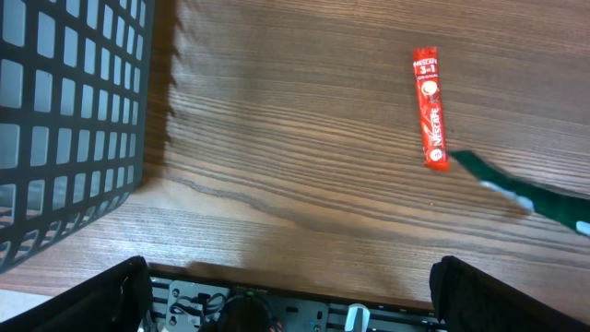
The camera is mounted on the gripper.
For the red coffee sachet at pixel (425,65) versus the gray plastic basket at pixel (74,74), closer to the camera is the gray plastic basket.
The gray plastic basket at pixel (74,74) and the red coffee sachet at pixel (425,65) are 35.6 cm apart.
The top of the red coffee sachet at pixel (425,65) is 1.7 cm above the table.
